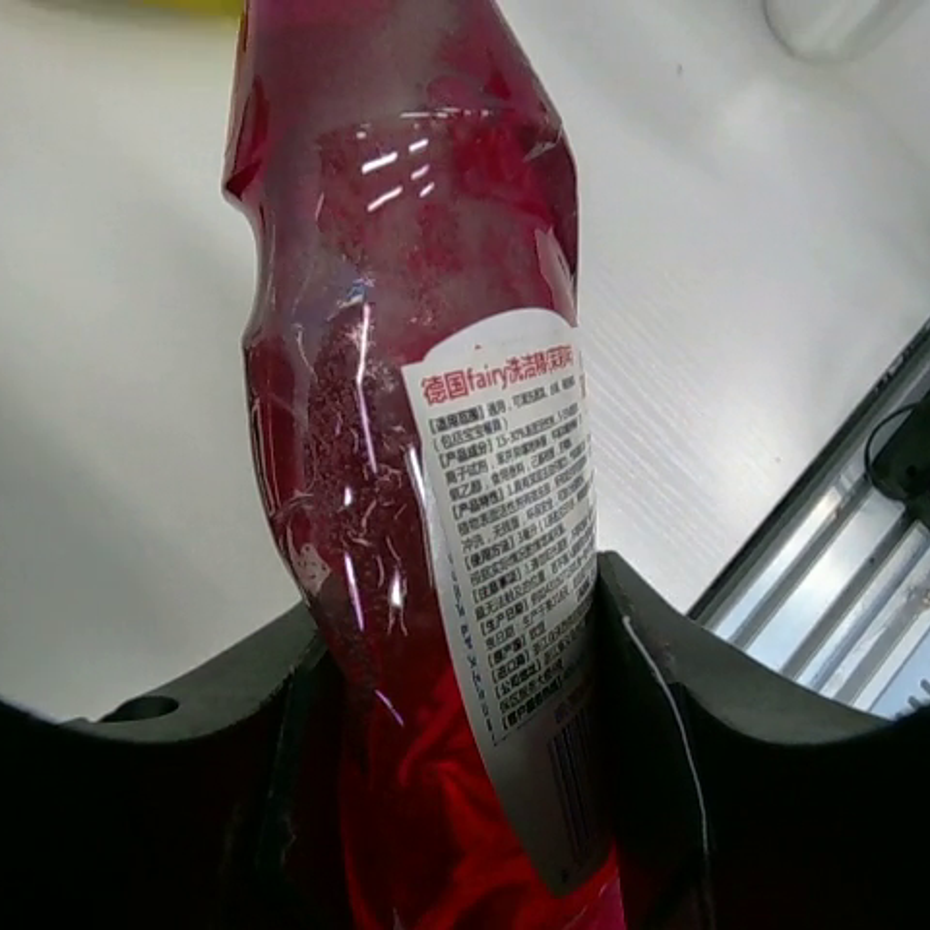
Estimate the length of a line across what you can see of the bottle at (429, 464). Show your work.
Physical size: about 4.4 cm
Endpoints: (256, 476), (588, 454)
Size in the image = sqrt((588 - 256)^2 + (476 - 454)^2) = 333 px
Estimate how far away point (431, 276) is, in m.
0.089
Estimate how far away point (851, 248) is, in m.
0.400
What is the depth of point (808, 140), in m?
0.402
